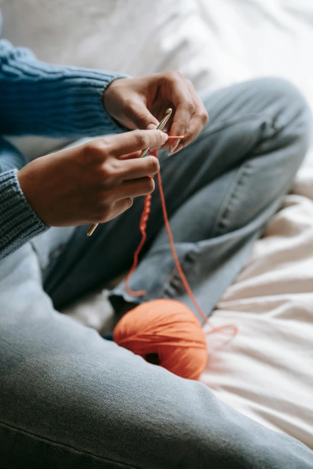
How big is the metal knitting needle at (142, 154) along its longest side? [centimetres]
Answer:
around 14.0 centimetres
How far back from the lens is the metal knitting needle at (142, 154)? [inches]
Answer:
Roughly 19.6 inches.
